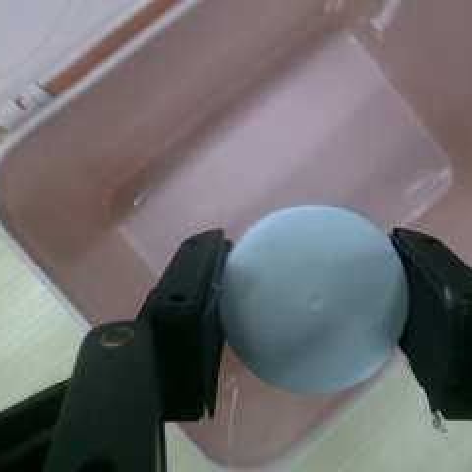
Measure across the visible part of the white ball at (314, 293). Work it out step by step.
True size ≈ 3.9 cm
Edge pixels: (314, 207), (314, 392)
Apparent size = 392 - 207 = 185 px
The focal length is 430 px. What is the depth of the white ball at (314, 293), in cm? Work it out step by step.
Distance = focal length × true size / apparent size = 430 × 3.9 / 185 = 9.1 cm
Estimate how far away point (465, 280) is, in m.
0.079
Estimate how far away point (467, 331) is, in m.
0.072
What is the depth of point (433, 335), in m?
0.079
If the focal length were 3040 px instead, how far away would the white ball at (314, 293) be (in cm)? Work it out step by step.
Distance = focal length × true size / apparent size = 3040 × 3.9 / 185 = 64.1 cm
